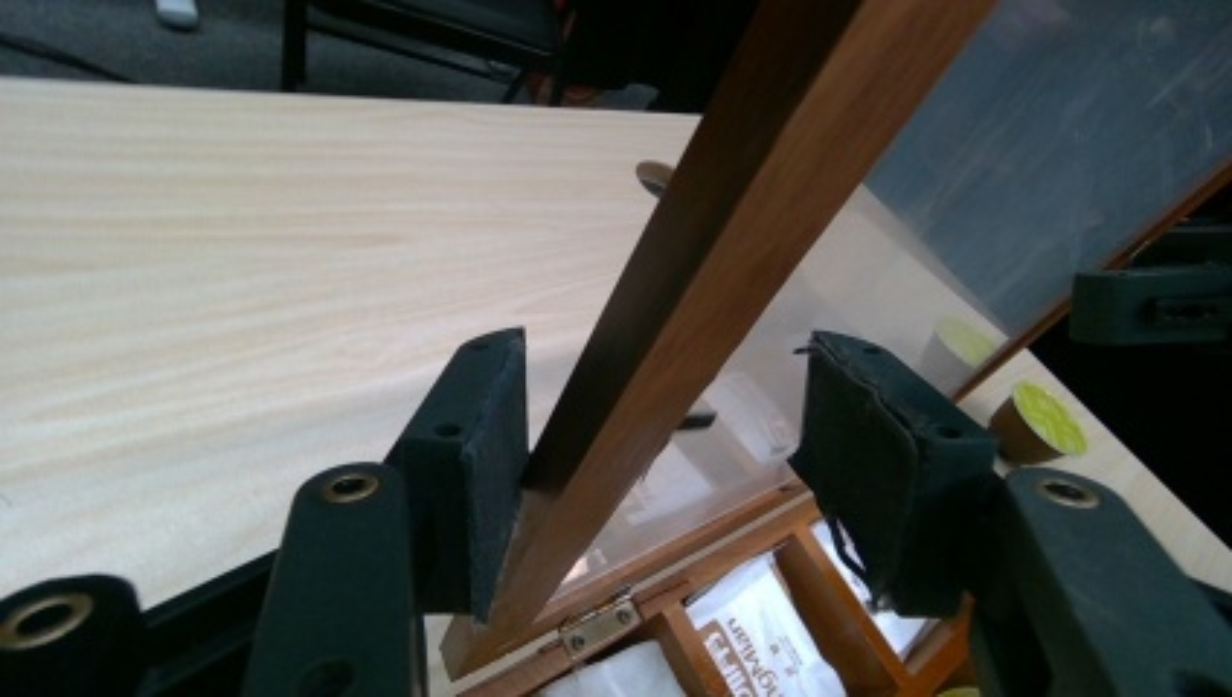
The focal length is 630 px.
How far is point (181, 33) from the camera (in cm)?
120.7
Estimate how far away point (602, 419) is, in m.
0.086
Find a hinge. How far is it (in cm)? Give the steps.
Pixel: (605, 622)
Endpoints: (565, 644), (635, 607)
Span in pixels = sqrt((635 - 565)^2 + (644 - 607)^2) = 79 px
True span: about 2.3 cm
Distance = focal length * true span / span in pixels = 630 * 2.3 / 79 = 18.3 cm
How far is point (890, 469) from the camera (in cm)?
7.8
